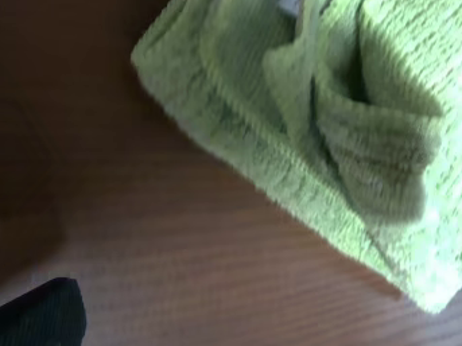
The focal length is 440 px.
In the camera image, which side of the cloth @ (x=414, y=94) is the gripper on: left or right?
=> Left.
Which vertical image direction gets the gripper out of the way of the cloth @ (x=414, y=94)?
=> Down.
